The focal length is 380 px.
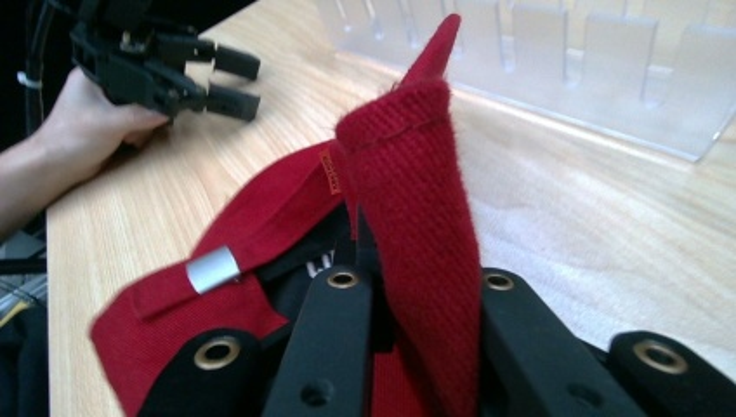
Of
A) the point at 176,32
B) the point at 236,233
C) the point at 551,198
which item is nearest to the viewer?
the point at 551,198

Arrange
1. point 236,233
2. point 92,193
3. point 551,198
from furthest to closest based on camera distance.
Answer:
point 92,193 → point 236,233 → point 551,198

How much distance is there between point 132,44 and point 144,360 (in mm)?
209

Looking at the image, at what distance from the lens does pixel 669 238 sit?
0.555ft

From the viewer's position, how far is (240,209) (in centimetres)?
23.8

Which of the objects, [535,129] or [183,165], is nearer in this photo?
[535,129]

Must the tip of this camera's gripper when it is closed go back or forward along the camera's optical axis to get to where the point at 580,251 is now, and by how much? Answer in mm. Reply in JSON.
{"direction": "forward", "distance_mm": 65}

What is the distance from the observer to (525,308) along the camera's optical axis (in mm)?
70

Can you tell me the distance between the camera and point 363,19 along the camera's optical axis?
29.7 cm

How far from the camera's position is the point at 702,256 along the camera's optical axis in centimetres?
16.1

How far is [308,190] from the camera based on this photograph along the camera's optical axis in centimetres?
21.5

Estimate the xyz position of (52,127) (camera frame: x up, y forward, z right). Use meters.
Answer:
(0.066, 0.307, -0.258)

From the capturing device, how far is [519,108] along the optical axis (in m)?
0.244

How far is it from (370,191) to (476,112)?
20.9 centimetres

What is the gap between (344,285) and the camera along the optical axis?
0.077 metres

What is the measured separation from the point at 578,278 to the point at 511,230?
3.8cm

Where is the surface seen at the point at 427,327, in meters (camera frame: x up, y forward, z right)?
(-0.022, 0.071, 0.011)

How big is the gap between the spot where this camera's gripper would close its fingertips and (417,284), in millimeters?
44

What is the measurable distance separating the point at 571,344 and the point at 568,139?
19.0 cm

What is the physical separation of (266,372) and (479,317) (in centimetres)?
4.1

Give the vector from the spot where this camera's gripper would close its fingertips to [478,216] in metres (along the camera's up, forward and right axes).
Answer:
(0.002, 0.092, 0.051)

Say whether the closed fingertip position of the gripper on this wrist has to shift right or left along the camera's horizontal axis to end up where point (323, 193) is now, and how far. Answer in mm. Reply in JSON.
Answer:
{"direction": "left", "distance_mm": 33}

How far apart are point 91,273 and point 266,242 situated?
15.3 centimetres

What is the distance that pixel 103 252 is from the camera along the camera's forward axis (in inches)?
10.88

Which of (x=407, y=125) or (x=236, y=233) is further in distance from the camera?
(x=236, y=233)

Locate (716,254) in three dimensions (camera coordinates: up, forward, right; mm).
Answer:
(-20, 160, 149)

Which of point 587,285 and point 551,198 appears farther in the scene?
point 551,198
